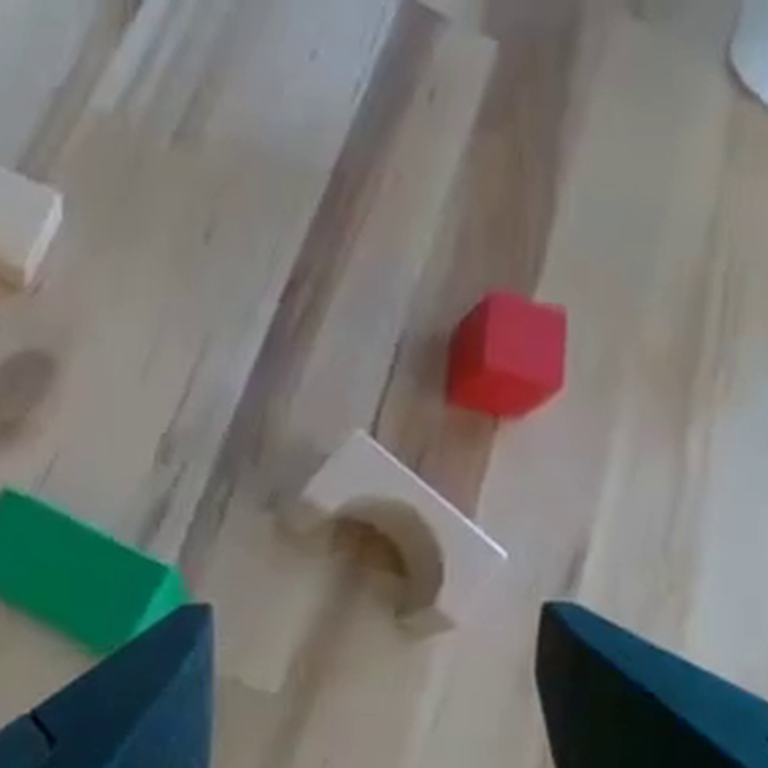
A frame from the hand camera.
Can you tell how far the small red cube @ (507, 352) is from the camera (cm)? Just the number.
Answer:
28.6
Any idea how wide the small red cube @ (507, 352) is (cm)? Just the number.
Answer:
3.9
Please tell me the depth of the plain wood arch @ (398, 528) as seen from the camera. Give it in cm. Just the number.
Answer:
27.5
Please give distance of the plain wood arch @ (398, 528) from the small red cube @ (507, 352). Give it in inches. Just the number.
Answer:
2.7
